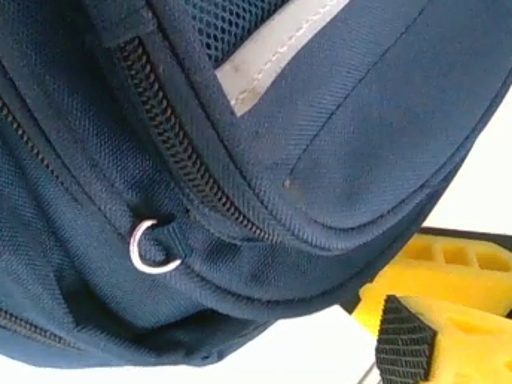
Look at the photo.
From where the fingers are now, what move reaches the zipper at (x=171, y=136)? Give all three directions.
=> 0.1 inches left, 0.8 inches up and 1.0 inches forward
